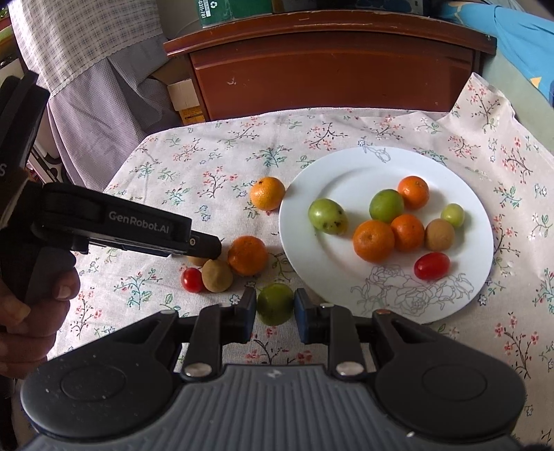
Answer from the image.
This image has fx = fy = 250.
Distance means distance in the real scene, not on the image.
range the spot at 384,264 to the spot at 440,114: 287 millimeters
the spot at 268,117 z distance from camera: 365 millimeters
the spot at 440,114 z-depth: 302 millimeters
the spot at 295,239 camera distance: 212 millimeters
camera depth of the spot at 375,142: 286 millimeters
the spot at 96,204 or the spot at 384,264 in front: the spot at 96,204
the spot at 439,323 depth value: 154 millimeters
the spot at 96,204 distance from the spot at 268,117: 323 millimeters
